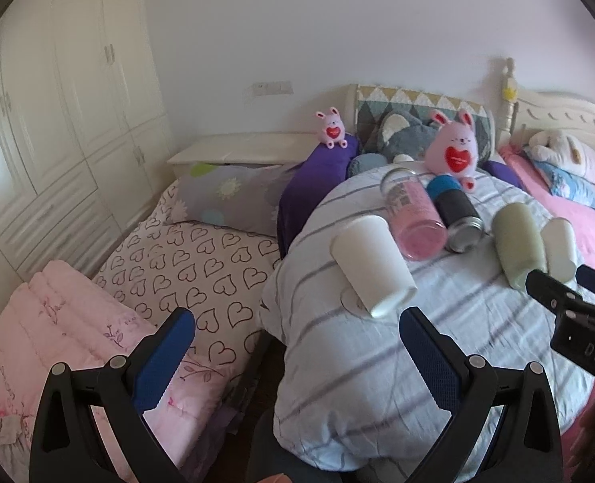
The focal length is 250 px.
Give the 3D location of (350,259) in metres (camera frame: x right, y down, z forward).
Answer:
(0.050, 0.017, 0.232)

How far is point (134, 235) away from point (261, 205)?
0.731 m

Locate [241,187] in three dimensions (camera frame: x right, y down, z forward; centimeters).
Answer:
(-24.0, -23.5, 103.3)

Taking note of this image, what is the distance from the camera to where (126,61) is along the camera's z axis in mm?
1051

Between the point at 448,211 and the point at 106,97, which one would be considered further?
the point at 106,97

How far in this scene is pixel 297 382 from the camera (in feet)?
0.816

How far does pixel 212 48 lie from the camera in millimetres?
1134

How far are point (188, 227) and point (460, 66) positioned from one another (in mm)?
1569

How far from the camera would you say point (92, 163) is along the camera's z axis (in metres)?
1.094

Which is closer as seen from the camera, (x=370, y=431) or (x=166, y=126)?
(x=370, y=431)

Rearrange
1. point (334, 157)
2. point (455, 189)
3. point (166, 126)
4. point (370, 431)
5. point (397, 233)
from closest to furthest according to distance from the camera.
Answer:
point (370, 431) < point (397, 233) < point (455, 189) < point (334, 157) < point (166, 126)

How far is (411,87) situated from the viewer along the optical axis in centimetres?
96.9

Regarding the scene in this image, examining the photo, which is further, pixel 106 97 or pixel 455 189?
pixel 106 97

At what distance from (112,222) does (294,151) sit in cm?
131.2

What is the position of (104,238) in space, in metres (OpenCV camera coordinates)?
(-1.311, -0.014, 1.308)

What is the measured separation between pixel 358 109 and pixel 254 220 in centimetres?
68.8

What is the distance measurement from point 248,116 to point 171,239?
922 mm

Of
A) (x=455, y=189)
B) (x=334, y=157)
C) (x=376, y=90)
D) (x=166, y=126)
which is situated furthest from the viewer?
(x=166, y=126)

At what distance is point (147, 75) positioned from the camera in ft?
4.144

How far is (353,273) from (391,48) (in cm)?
123.2

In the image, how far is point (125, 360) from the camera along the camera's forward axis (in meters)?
0.064

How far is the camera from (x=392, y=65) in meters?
0.928

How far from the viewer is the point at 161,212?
1.228 metres
